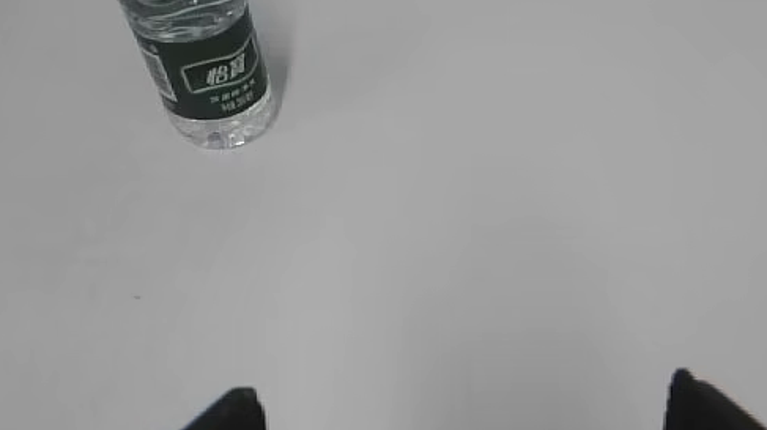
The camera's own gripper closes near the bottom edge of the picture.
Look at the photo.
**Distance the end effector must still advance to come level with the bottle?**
297 millimetres

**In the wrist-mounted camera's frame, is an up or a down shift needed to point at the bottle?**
up

